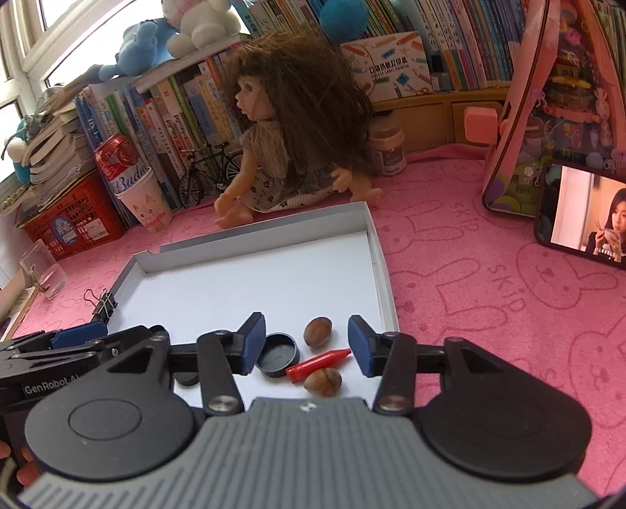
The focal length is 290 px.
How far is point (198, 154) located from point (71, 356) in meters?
0.421

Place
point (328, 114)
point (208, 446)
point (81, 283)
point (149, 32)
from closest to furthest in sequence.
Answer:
point (208, 446) < point (328, 114) < point (149, 32) < point (81, 283)

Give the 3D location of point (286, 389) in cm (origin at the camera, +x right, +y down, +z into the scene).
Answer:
(-1.6, 9.7, 18.5)

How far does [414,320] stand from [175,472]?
195mm

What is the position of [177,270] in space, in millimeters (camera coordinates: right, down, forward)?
(-162, 26, 333)

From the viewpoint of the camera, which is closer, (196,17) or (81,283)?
(196,17)

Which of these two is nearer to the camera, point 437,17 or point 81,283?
point 437,17

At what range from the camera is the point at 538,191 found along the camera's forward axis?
21.5 cm

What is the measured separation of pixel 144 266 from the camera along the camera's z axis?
1.126 ft

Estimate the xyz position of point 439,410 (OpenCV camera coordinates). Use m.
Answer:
(0.028, 0.034, 0.051)

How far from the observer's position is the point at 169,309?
0.922 feet

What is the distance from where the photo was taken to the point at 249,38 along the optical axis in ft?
1.140

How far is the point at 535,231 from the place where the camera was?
0.214m

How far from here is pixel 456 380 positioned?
0.201ft

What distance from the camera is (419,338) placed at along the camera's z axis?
0.189 meters

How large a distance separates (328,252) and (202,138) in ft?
1.090

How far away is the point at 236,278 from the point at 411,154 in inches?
11.72

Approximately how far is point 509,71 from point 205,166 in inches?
21.69

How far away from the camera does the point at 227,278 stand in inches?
11.66

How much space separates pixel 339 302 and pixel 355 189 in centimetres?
14.6

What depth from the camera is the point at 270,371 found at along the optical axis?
188 millimetres

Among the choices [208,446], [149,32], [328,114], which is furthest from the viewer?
[149,32]

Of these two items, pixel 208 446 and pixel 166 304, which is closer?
pixel 208 446
